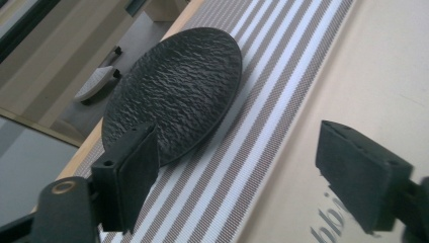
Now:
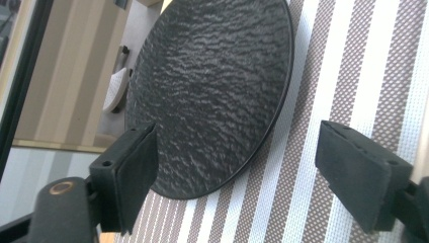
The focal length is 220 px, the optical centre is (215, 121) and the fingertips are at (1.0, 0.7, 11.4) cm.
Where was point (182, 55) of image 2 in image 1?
[169, 73]
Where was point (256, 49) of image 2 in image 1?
[218, 85]
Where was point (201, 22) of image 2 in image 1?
[190, 56]
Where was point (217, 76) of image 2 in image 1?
[188, 95]
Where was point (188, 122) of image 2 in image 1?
[157, 120]
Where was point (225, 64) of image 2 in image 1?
[196, 88]
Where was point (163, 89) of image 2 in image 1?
[146, 92]
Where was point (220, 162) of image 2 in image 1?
[169, 149]
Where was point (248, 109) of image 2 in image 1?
[199, 120]
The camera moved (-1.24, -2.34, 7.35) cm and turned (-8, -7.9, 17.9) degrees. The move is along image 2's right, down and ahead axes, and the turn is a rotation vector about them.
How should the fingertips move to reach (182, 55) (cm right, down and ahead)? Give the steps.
In image 1: (169, 73)
Lens distortion: small
With the camera's turn undone = (169, 73) rotated by (8, 7.9, -17.9) degrees = (181, 54)
Parallax in x = 181 − 182 = -1 px, too small to triangulate
Depth ≈ 23.0 cm
Right of the camera = (x − centre x) × depth / focal length = (182 − 215) × 23.0 / 220 = -3.5 cm
Down from the camera = (y − centre y) × depth / focal length = (55 − 121) × 23.0 / 220 = -6.9 cm
Offset = (right, down, depth) − fingertips = (-3.5, -6.9, 23.0) − (1.0, 0.7, 11.4) = (-4.5, -7.6, 11.6) cm
Is that point where the fingertips would close? no
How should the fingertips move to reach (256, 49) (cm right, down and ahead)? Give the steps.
In image 1: (218, 85)
Lens distortion: small
With the camera's turn undone = (218, 85) rotated by (8, 7.9, -17.9) degrees = (232, 49)
Parallax in x = 232 − 256 = -24 px
Pixels from centre = 232 − 215 = 17 px
Depth = (focal length × move right − pixels from centre × move ahead) / parallax = (220 × (-1.24) − 17 × 7.35) / (-24) = (-272.8 − 124.95) / (-24) = -397.75 / (-24) = 16.6 cm
Right of the camera = (x − centre x) × depth / focal length = (256 − 215) × 16.6 / 220 = 3.1 cm
Down from the camera = (y − centre y) × depth / focal length = (49 − 121) × 16.6 / 220 = -5.4 cm
Offset = (right, down, depth) − fingertips = (3.1, -5.4, 16.6) − (1.0, 0.7, 11.4) = (2.1, -6.1, 5.2) cm
Is that point where the fingertips would close? no
